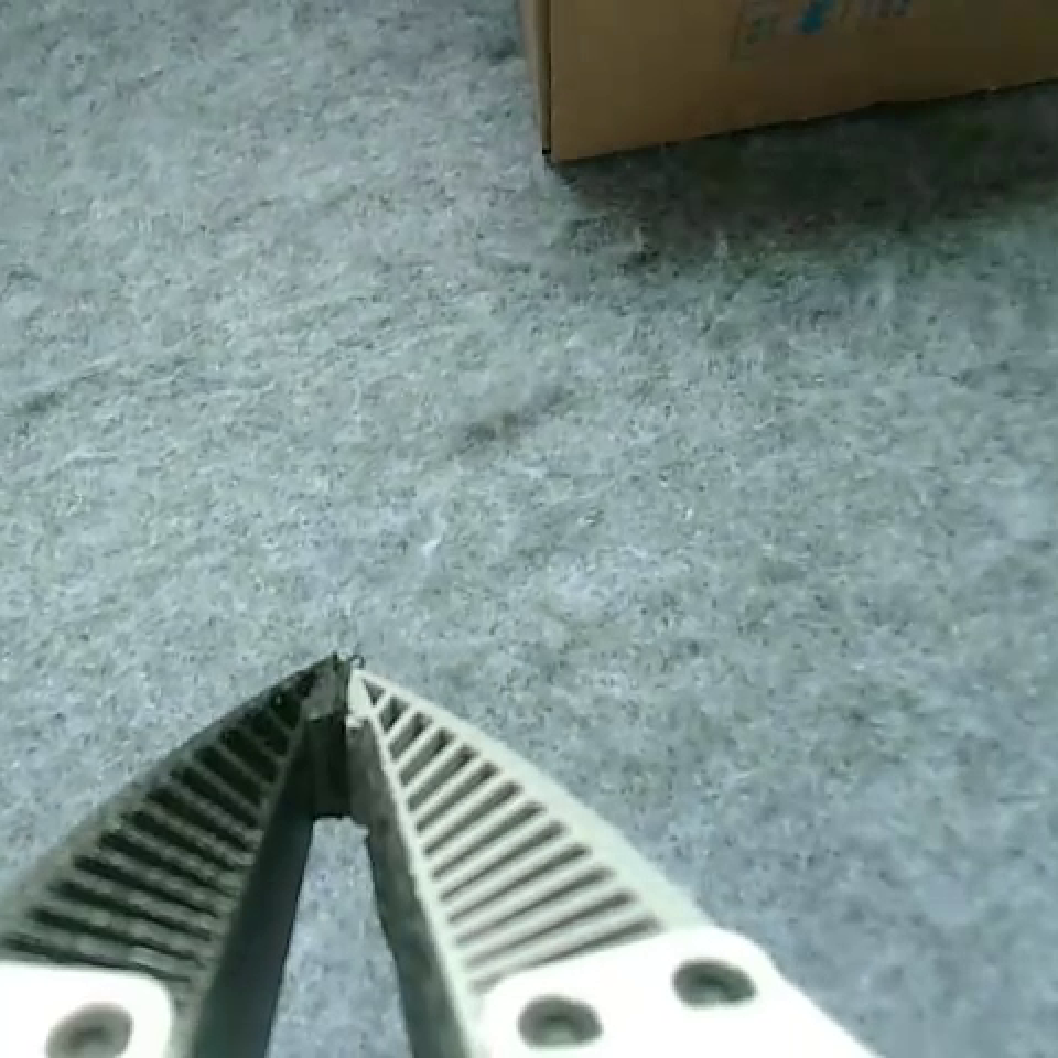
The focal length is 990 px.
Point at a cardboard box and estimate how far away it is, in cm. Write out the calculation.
Position in the image: (629, 71)
Edge pixels: (534, 80), (1039, 80)
Size in pixels = 1039 - 534 = 505 px
Physical size ≈ 9.8 cm
Distance from the camera = focal length × physical size / size in pixels = 990 × 9.8 / 505 = 19.2 cm
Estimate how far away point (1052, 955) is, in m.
0.142
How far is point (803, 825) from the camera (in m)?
0.154
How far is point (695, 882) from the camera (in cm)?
15.3
